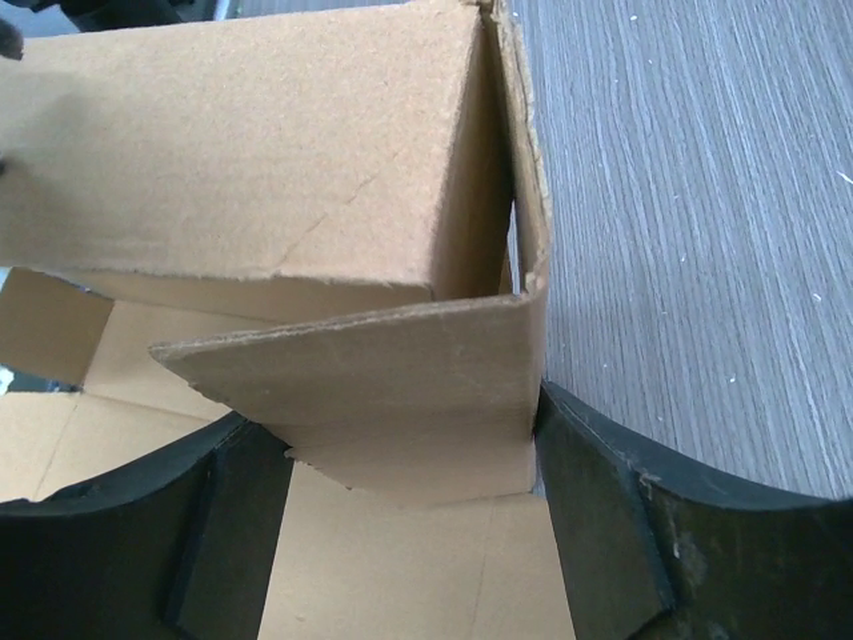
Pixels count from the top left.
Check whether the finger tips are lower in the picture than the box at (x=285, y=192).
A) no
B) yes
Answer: B) yes
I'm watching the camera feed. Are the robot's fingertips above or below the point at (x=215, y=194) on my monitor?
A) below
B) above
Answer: A) below
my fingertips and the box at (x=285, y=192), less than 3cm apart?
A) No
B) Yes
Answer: A) No
